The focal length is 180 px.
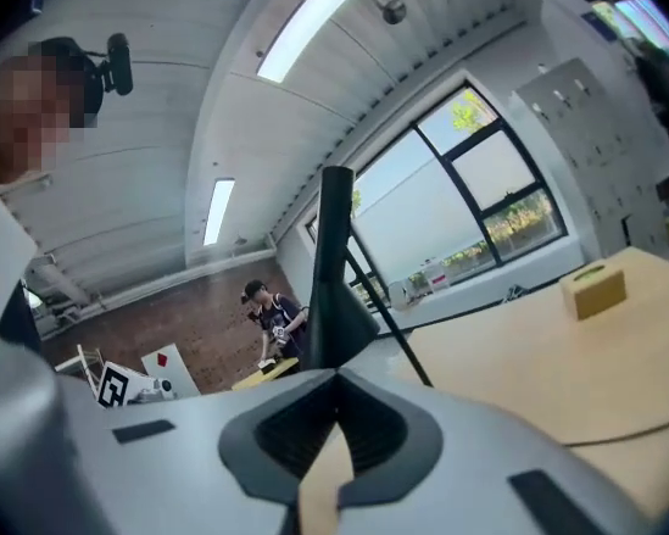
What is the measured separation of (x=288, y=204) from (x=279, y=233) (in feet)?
2.508

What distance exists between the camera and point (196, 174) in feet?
4.663

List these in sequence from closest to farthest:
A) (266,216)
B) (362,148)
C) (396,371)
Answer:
(396,371), (362,148), (266,216)

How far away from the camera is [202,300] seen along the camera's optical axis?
290.8 cm

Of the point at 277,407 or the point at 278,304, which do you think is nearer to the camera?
the point at 277,407

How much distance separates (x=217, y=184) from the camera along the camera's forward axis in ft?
5.020

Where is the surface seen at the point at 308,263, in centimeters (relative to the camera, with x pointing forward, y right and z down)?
(362.2, -50.9, -7.4)

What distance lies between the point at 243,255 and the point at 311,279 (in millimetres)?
1450

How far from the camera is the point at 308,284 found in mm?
3791

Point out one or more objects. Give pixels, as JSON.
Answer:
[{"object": "lamp", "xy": [334, 273]}]

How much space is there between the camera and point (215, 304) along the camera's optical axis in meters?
3.016

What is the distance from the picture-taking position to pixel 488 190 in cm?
170.2

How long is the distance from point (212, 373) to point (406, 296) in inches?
134.05

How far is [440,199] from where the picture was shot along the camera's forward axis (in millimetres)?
2109

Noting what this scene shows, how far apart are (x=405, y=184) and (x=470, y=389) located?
102.03 inches

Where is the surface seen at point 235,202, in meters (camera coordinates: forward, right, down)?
(2.457, -1.448, -0.961)

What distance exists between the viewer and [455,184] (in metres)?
1.913

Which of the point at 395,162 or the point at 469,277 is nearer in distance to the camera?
the point at 469,277
